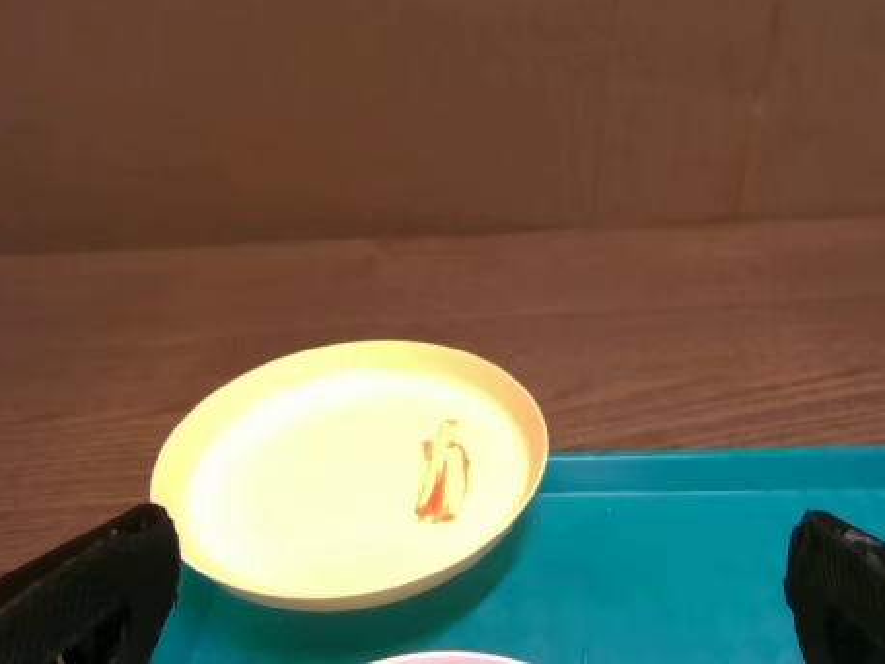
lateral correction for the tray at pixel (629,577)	right
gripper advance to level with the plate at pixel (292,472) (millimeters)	180
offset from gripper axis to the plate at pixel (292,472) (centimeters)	left: 9.6, down: 13.9
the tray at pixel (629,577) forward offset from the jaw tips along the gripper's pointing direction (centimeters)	12.8
